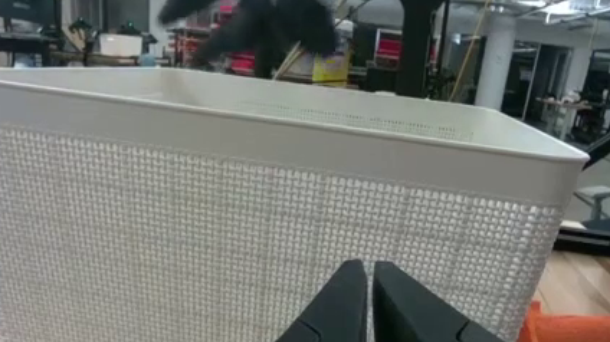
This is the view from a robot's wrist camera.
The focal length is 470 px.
Input: Estimate depth: pixel column 379, row 305. Roughly is fine. Say it as you would aloud.
Output: Eighty-eight millimetres
Input: In this photo, does the tub wall at column 225, row 240 lie less than 200 millimetres from the point the shot was taken from? (Y/N)
Output: N
Input: Depth to pixel column 51, row 324, please. Roughly is fine. Say it as you would aloud.
Output: Three hundred millimetres
Input: Tell me how far into the scene pixel column 301, row 155 sits, measured from the camera. Roughly is fine. Say it as you would aloud.
Output: Two hundred thirty-seven millimetres
Input: Is pixel column 517, row 76 in excess of 7500 millimetres from the lens? (Y/N)
Output: N
Input: Camera-to-pixel column 193, row 177 range? Roughly is fine. Say it as you would aloud.
Output: Two hundred fifty-one millimetres
